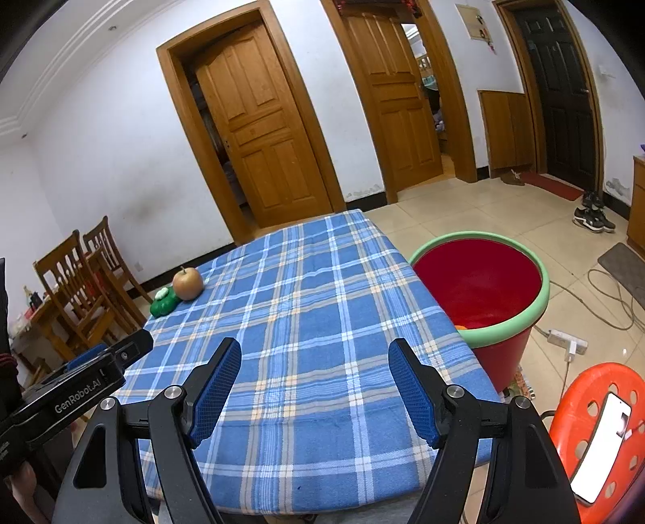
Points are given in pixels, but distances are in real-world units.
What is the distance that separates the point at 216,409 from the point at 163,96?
87.92 inches

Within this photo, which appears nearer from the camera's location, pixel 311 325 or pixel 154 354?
pixel 311 325

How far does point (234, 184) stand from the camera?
241.9 cm

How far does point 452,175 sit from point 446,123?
564 millimetres

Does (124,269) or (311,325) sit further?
(124,269)

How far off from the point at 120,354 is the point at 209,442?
0.153 metres

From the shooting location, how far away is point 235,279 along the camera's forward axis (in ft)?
1.624

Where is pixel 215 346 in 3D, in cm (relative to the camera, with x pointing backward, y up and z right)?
(-33.8, -10.4, -15.0)

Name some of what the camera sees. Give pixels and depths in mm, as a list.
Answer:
- red bin [480,281]: 413 mm

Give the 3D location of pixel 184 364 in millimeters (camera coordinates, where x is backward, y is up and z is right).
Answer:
(-322, -134, -200)

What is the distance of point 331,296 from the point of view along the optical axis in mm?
351

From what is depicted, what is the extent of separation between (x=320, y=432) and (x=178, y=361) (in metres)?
0.262

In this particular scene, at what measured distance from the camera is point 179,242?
6.560 ft

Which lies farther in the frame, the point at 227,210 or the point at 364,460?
the point at 227,210

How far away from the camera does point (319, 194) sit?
212.1 cm

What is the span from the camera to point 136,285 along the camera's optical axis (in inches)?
68.84

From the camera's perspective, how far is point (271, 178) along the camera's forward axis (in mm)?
2129

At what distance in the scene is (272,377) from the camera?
263 mm
